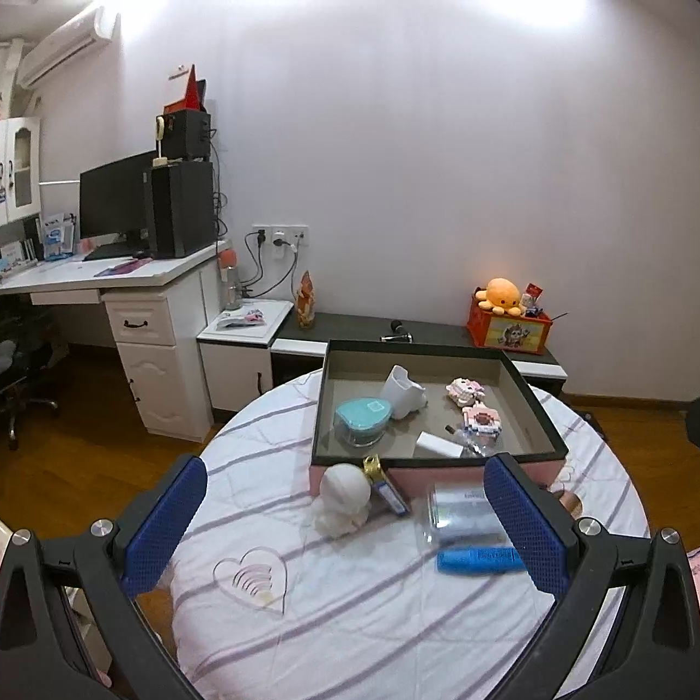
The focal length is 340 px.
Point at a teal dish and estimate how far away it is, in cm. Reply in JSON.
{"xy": [360, 421], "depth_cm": 37.3}
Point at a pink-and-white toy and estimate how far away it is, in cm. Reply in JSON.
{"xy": [463, 391], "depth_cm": 44.4}
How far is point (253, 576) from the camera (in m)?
0.237
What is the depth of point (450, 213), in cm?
124.8
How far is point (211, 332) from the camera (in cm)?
124.2
